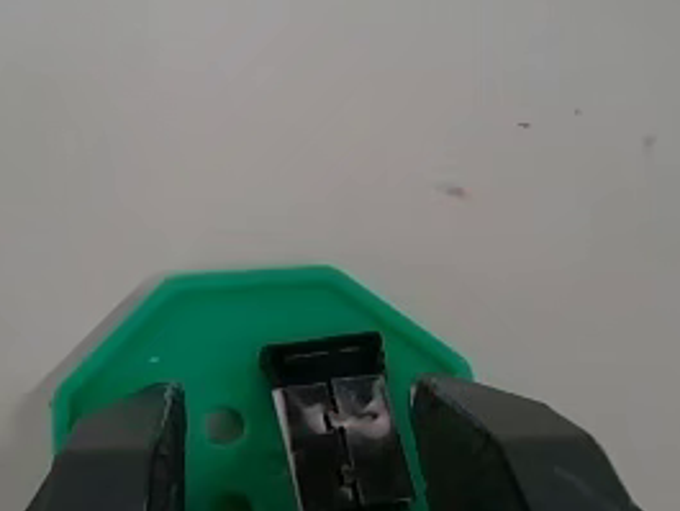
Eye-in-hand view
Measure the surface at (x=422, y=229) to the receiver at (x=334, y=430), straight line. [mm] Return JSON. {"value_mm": 32}
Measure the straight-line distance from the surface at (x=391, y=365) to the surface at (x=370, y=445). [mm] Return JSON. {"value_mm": 11}
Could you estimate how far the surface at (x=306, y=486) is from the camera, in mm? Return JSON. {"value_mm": 102}
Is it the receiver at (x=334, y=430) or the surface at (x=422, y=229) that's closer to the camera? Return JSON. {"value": "receiver at (x=334, y=430)"}
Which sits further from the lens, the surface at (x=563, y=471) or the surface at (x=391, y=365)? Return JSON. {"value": "surface at (x=391, y=365)"}
